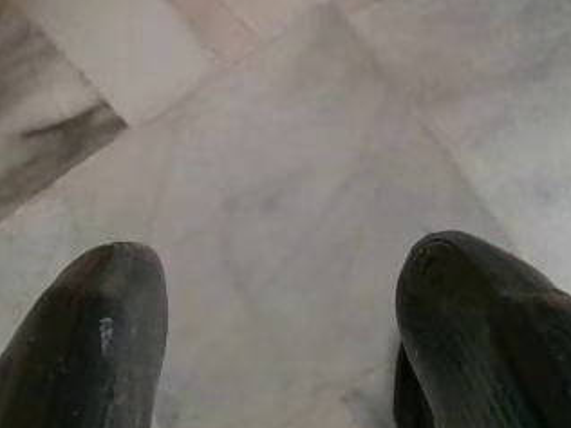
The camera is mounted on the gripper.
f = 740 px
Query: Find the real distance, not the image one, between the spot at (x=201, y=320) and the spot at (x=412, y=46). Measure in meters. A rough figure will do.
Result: About 0.34 meters
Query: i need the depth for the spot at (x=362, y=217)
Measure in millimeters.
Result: About 713 millimeters
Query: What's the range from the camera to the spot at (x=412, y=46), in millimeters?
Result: About 718 millimeters
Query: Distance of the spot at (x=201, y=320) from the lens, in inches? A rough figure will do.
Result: About 28 inches
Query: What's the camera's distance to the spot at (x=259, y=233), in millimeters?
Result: About 722 millimeters
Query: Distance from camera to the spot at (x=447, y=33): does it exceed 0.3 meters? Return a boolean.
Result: True
